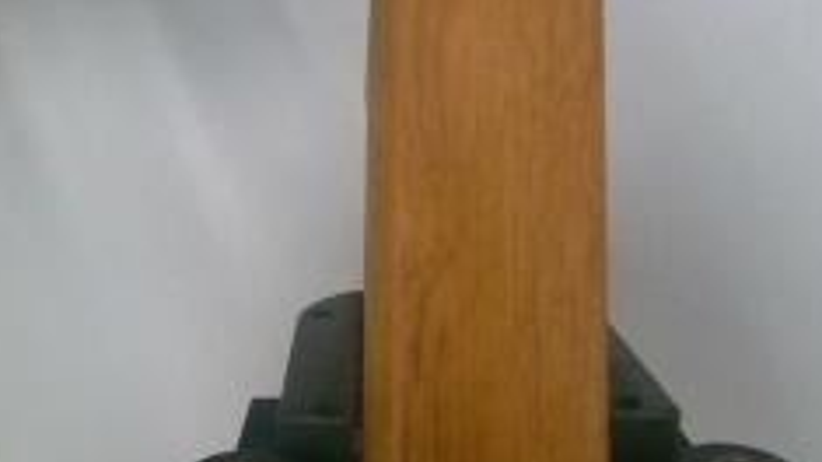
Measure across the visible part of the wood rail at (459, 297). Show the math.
Physical size ≈ 2.2 cm
Edges: (369, 297), (603, 297)
Size in the image = 603 - 369 = 234 px
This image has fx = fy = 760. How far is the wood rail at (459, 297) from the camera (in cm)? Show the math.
Depth = focal length × physical size / size in the image = 760 × 2.2 / 234 = 7.1 cm
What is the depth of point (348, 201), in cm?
23.6
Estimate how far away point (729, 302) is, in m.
0.21
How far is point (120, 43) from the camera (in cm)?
25.5
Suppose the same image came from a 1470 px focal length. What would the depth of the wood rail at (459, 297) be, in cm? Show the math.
Depth = focal length × physical size / size in the image = 1470 × 2.2 / 234 = 13.8 cm
